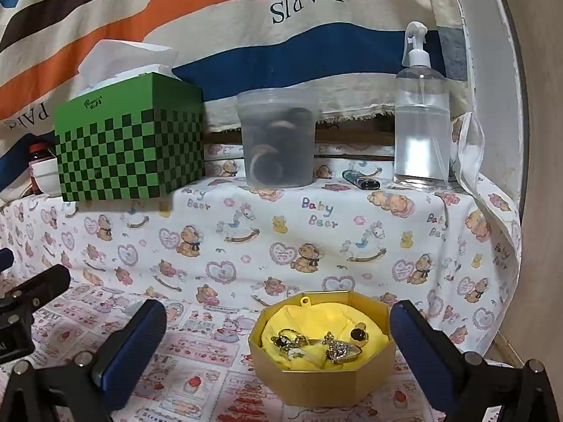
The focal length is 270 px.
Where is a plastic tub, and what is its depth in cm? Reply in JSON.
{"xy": [279, 141], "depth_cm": 26.1}
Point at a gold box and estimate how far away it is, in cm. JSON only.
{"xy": [320, 387], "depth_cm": 15.6}
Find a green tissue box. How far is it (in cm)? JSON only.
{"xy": [130, 150], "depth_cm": 23.8}
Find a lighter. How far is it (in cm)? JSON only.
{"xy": [361, 181], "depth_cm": 26.8}
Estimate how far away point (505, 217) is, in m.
0.205
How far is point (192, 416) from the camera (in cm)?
15.5
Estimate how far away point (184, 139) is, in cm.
29.7
